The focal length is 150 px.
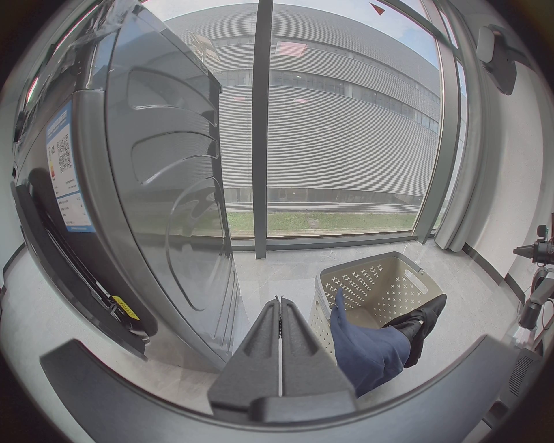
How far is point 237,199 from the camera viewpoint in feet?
2.88

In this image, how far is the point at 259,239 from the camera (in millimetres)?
855

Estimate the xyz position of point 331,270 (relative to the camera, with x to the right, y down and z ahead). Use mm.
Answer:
(158, 143, 407)

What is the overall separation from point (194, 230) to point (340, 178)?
89.3 cm

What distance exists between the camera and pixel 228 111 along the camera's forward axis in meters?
0.64

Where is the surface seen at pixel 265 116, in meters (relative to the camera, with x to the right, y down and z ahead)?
(-0.045, -0.448, 0.564)

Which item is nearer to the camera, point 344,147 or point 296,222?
point 344,147

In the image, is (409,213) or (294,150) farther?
(409,213)

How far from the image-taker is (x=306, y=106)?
26.71 inches

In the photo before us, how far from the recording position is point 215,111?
0.32 m

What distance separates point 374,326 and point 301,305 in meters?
0.35

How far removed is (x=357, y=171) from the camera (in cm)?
87.4

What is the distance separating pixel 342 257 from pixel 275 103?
3.303 ft

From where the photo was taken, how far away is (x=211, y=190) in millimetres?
338

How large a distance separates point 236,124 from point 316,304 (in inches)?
33.41

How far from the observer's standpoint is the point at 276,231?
40.68 inches

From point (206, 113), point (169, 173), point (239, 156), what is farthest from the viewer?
point (239, 156)

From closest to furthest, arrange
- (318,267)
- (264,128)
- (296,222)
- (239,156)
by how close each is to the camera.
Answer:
(264,128)
(239,156)
(318,267)
(296,222)

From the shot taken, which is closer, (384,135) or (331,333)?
(331,333)

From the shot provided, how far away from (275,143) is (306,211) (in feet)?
1.53

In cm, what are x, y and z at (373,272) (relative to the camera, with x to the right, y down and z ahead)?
(35.3, 18.8, 47.2)

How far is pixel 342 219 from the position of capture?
1037 millimetres

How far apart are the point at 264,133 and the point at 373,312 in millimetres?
933
